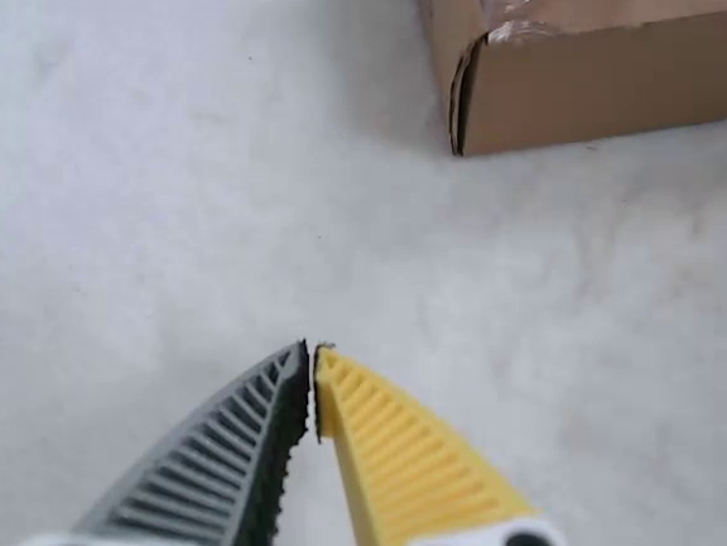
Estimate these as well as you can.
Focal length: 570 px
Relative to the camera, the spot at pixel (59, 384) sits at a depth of 0.17 metres.
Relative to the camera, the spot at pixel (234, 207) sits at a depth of 0.19 metres.
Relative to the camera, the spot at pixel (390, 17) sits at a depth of 0.21 metres.
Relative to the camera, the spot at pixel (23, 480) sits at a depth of 0.16 metres.
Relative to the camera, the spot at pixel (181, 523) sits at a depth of 0.08 metres.
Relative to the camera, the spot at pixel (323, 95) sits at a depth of 0.20 metres.
